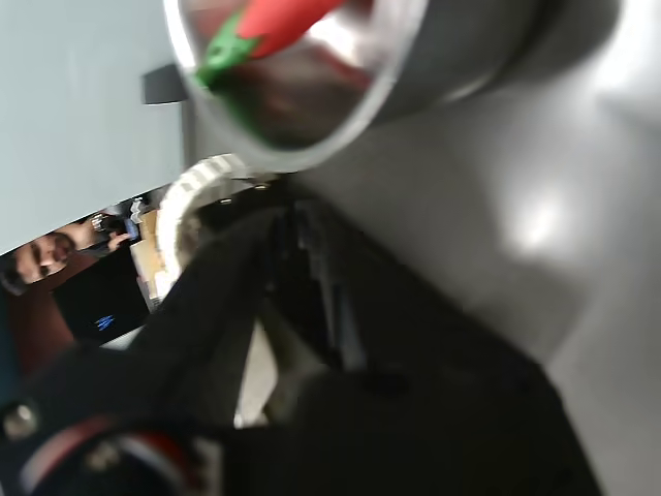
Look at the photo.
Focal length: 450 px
What depth does the camera see point (626, 409) at?
=> 18.5 cm
I'm trying to figure out if the chilli near (280, 21) or point (573, 181) is closer to the camera. Which?
=> point (573, 181)
For this image, determine the depth of point (142, 79).
=> 45.6 cm
Along the viewing direction, how far away is point (593, 145)?
=> 16.5 cm
Is point (596, 142) nearer than 7 cm to the camera or not? (Y/N)
=> N
Determine whether point (609, 317) is located at a distance greater than 10 cm from the camera. (Y/N)
=> Y
Let me know the depth of point (126, 40).
=> 41.3 cm
